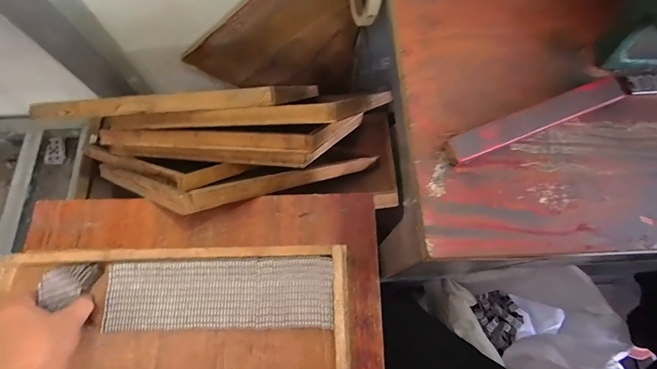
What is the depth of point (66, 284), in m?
0.386
